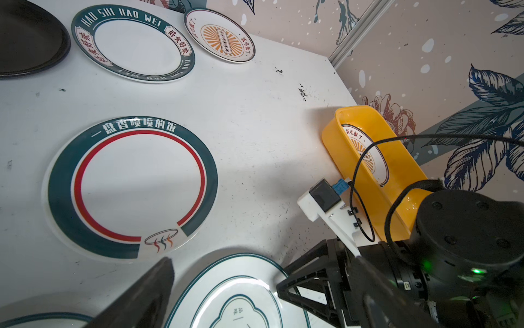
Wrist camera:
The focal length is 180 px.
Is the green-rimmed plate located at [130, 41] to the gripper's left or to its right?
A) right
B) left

B) left

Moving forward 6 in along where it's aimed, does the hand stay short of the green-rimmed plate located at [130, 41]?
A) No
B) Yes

B) Yes

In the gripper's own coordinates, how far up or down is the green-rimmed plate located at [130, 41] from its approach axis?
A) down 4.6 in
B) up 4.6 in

B) up 4.6 in

